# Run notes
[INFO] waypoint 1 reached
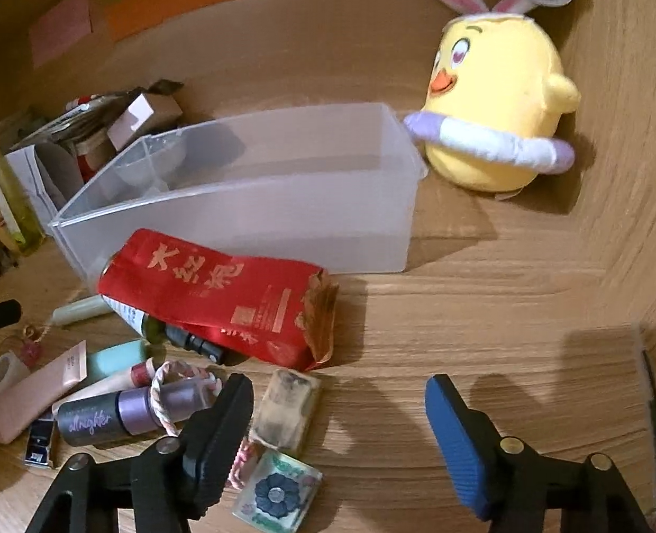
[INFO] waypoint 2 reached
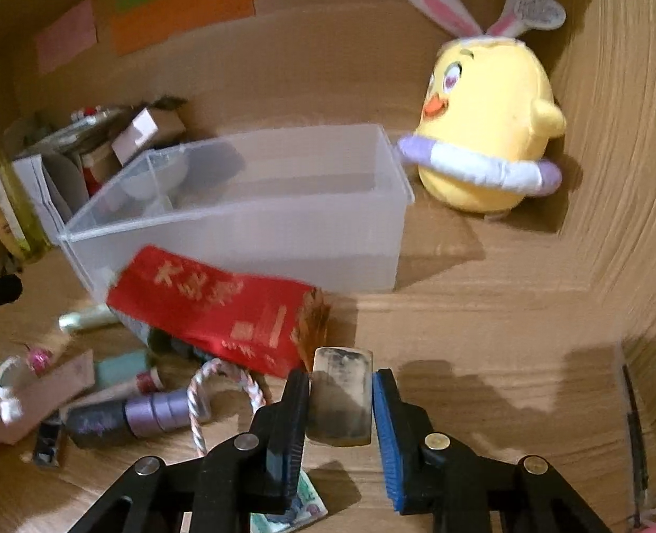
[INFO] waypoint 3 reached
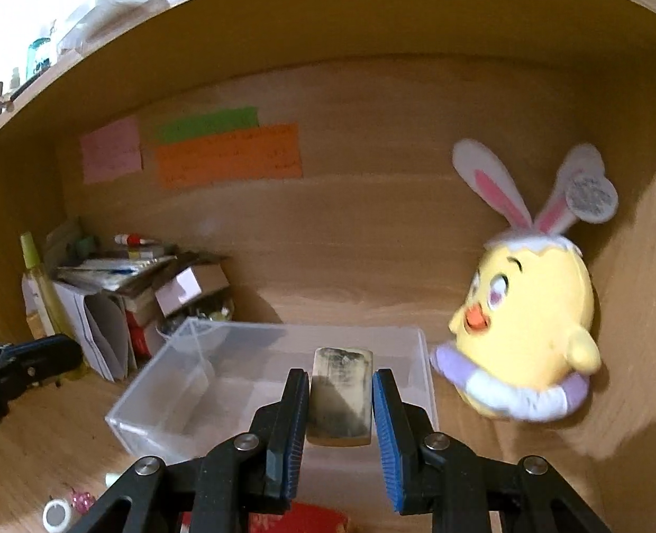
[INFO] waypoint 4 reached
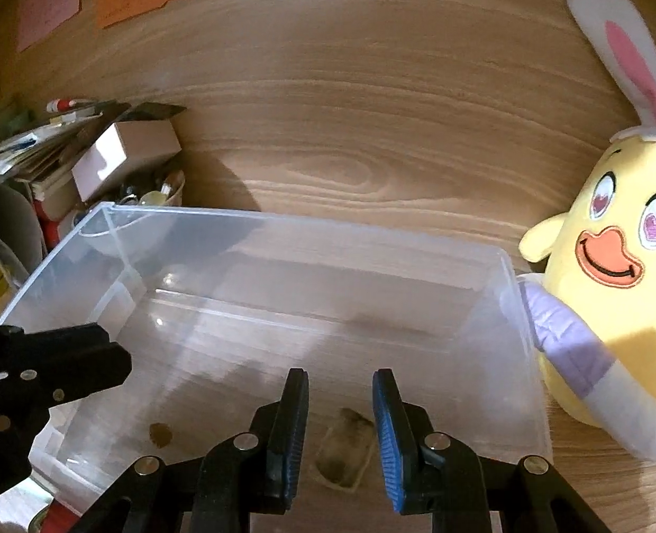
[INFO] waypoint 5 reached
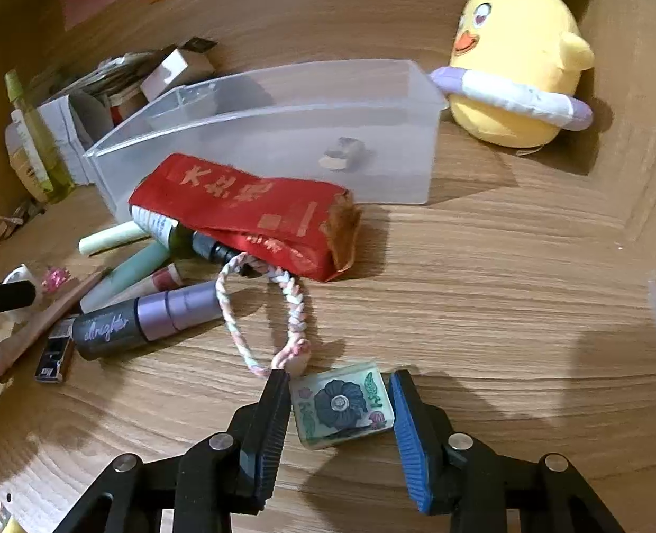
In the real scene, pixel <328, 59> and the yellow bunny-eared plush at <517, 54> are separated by 24.1 cm, point to point.
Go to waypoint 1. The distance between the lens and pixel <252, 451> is 12.1 cm.
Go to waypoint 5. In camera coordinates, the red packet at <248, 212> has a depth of 16.9 cm.
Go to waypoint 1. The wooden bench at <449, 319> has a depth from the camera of 17.9 cm.
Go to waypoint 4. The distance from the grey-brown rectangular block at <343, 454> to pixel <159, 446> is 10.2 cm.
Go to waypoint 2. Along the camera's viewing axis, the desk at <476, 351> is 18.0 cm out.
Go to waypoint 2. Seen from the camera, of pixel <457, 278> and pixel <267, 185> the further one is pixel <267, 185>.
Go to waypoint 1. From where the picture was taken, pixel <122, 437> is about 12.5 cm away.
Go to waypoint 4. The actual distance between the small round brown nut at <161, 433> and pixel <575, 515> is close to 18.8 cm.
